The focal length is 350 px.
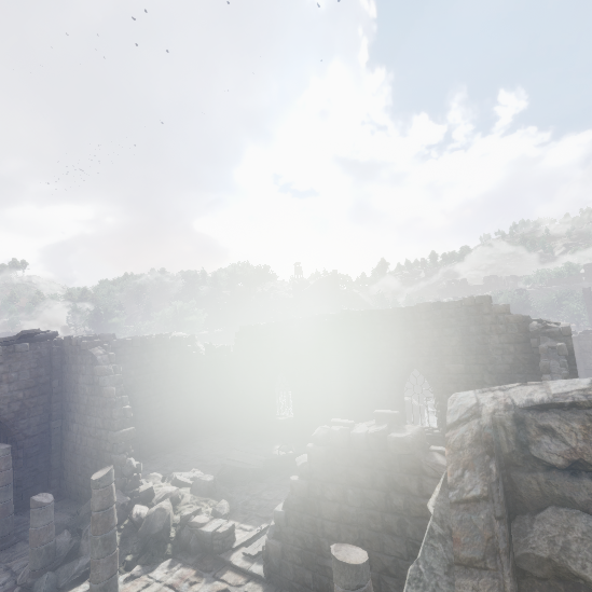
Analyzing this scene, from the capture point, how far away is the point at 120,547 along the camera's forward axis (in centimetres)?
1101

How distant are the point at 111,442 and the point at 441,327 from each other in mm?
14492

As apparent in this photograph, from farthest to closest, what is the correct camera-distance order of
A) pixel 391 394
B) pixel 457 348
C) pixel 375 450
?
1. pixel 391 394
2. pixel 457 348
3. pixel 375 450

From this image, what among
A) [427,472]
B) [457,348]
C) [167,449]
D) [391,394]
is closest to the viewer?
[427,472]

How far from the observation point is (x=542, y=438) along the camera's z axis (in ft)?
6.20

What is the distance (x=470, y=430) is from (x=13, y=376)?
1911 cm

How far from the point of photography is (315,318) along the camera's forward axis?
64.4ft

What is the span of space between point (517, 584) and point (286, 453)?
1617cm

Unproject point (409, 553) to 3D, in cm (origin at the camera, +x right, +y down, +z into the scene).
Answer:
(228, 516, 704)

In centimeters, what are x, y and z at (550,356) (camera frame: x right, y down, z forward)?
(921, 220, 1229)

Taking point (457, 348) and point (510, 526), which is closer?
point (510, 526)

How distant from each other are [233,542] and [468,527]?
36.2 ft

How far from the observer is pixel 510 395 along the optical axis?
2.07 meters

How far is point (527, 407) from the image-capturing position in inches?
75.9

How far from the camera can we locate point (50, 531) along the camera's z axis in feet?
34.7

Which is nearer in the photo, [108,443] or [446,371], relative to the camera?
[108,443]

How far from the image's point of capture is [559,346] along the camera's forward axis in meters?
12.0

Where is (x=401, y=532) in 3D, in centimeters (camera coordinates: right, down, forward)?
(216, 480, 713)

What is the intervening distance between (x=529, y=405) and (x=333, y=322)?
1654cm

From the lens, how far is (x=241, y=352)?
2315cm

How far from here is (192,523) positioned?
11123mm

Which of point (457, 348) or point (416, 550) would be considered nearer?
point (416, 550)

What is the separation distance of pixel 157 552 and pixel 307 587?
198 inches
